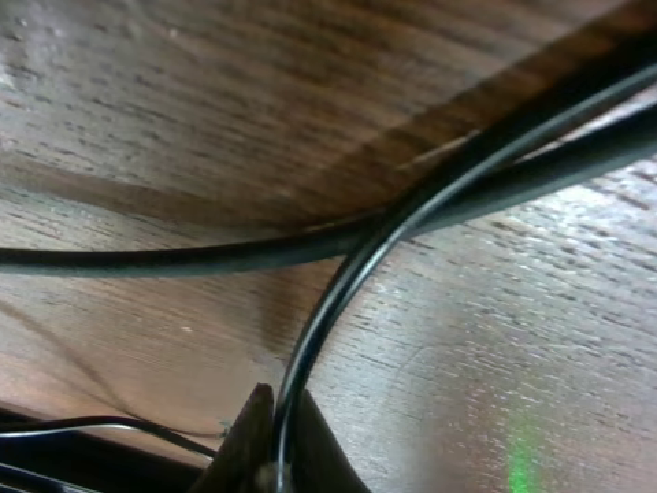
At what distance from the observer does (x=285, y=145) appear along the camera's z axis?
0.05 meters

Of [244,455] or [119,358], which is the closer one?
[244,455]

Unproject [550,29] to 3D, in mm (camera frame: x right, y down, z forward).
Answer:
(18, -18, 38)

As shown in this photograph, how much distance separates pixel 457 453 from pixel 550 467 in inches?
0.85

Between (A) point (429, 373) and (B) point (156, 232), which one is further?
(A) point (429, 373)

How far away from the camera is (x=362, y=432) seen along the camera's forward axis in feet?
0.39

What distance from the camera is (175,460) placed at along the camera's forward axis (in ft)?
0.64

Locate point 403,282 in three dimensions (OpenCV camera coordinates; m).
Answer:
(0.011, 0.005, 0.067)

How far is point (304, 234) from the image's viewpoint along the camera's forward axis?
6.2 cm

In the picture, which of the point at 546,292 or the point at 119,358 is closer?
the point at 546,292

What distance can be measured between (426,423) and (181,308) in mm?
64

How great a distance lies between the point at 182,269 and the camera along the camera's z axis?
0.07 meters

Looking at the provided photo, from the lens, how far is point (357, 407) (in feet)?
0.35

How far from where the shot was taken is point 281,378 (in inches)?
3.99

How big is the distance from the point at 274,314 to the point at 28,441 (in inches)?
7.49

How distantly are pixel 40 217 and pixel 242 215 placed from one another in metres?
0.04

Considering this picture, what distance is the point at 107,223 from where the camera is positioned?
0.07 metres
